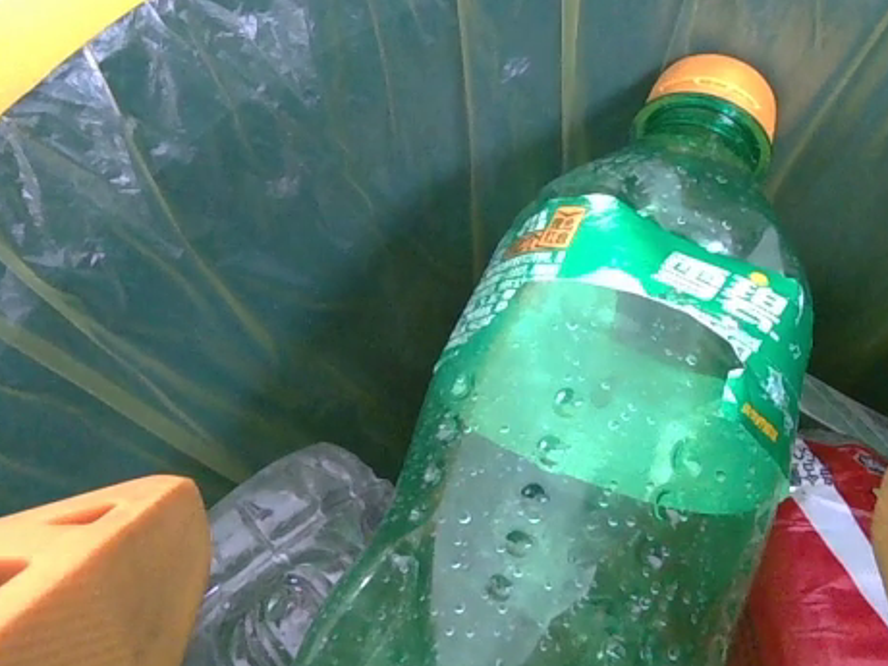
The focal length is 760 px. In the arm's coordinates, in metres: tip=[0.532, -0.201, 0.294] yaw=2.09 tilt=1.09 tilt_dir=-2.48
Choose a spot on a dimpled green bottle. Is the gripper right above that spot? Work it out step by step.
Dimpled green bottle: at (632, 425)
Spot straight below the gripper: (548, 517)
Error right in the picture: about 0.011 m
Error up in the picture: about 0.012 m
Picture right, in the arm's axes = (cos(yaw), sin(yaw)) = (cos(2.09), sin(2.09)) = (-0.496, 0.868)
Picture up, in the arm's axes = (-sin(yaw), cos(yaw)) = (-0.868, -0.496)
Move = error right * picture right + error up * picture up = 0.011 * (-0.496, 0.868) + 0.012 * (-0.868, -0.496) = (-0.016, 0.004) m
Goal = tip + move = (0.532, -0.201) + (-0.016, 0.004) = (0.516, -0.197) m
Distance to move = sqrt((-0.016)^2 + 0.004^2) = 0.016 m
Lined up (within 0.02 m)? 0.016 < 0.02, so yes
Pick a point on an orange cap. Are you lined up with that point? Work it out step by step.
Orange cap: at (717, 87)
Spot straight below the gripper: (548, 517)
Error right in the picture: about 0.033 m
Error up in the picture: about 0.093 m
Picture right, in the arm's axes = (cos(yaw), sin(yaw)) = (cos(2.09), sin(2.09)) = (-0.496, 0.868)
Picture up, in the arm's axes = (-sin(yaw), cos(yaw)) = (-0.868, -0.496)
Move = error right * picture right + error up * picture up = 0.033 * (-0.496, 0.868) + 0.093 * (-0.868, -0.496) = (-0.097, -0.017) m
Goal = tip + move = (0.532, -0.201) + (-0.097, -0.017) = (0.435, -0.218) m
Distance to move = sqrt((-0.097)^2 + (-0.017)^2) = 0.098 m
Lined up (within 0.02 m)? 0.098 >= 0.02, so no
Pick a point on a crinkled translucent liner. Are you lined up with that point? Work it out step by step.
Crinkled translucent liner: at (304, 155)
Spot straight below the gripper: (548, 517)
Error right in the picture: about -0.063 m
Error up in the picture: about 0.089 m
Picture right, in the arm's axes = (cos(yaw), sin(yaw)) = (cos(2.09), sin(2.09)) = (-0.496, 0.868)
Picture up, in the arm's axes = (-sin(yaw), cos(yaw)) = (-0.868, -0.496)
Move = error right * picture right + error up * picture up = -0.063 * (-0.496, 0.868) + 0.089 * (-0.868, -0.496) = (-0.046, -0.099) m
Goal = tip + move = (0.532, -0.201) + (-0.046, -0.099) = (0.486, -0.300) m
Distance to move = sqrt((-0.046)^2 + (-0.099)^2) = 0.109 m
Lined up (within 0.02 m)? 0.109 >= 0.02, so no
